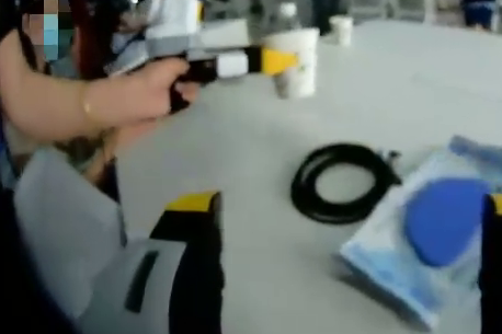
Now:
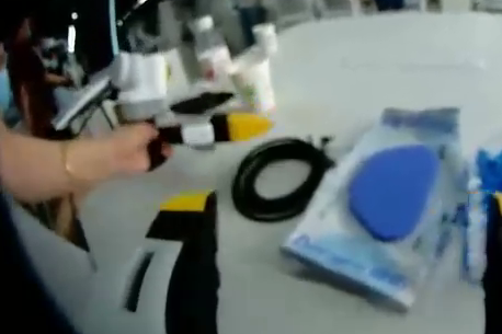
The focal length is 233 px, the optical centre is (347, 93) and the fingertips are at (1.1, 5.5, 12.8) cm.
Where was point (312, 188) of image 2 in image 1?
[374, 201]
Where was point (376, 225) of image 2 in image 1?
[424, 249]
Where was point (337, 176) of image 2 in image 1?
[399, 194]
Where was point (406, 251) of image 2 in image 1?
[444, 278]
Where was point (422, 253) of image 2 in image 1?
[457, 283]
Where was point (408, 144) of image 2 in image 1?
[469, 177]
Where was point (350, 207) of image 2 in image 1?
[404, 227]
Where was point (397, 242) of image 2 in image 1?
[438, 269]
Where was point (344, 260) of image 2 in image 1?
[389, 275]
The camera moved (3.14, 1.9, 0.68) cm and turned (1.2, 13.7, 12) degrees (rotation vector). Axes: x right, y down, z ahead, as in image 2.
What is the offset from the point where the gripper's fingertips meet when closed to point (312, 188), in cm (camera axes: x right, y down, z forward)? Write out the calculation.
In image 1: (374, 201)
Lens distortion: too large to triangulate
Depth by eye ≈ 20.9 cm
Right of the camera ≈ -3.3 cm
Down from the camera ≈ 9.2 cm
Offset = (right, down, depth) - fingertips = (-3.3, 9.2, 20.9) - (1.1, 5.5, 12.8) = (-4.4, 3.7, 8.1) cm
Is that point where the fingertips would close? no
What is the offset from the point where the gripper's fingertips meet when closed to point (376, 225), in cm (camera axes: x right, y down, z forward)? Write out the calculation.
In image 1: (424, 249)
Lens distortion: too large to triangulate
Depth by eye ≈ 16.2 cm
Right of the camera ≈ 2.3 cm
Down from the camera ≈ 10.4 cm
Offset = (right, down, depth) - fingertips = (2.3, 10.4, 16.2) - (1.1, 5.5, 12.8) = (1.2, 4.9, 3.4) cm
Is that point where the fingertips would close? no
